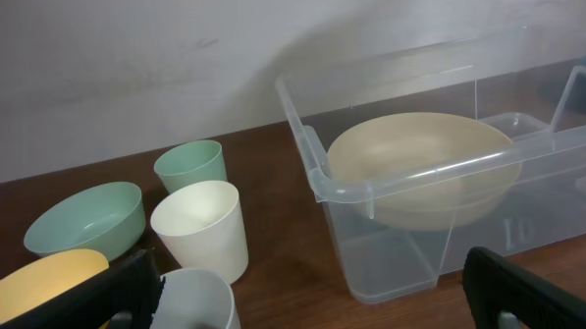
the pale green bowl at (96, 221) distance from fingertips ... 43.2 cm.
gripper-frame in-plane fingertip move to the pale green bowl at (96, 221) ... 28.6 cm to the left, then 19.1 cm down.
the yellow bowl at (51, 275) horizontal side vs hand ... Left.
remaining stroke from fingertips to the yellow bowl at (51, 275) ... 14.8 cm.
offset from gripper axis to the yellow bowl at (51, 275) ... 25.2 cm to the left, then 16.6 cm down.
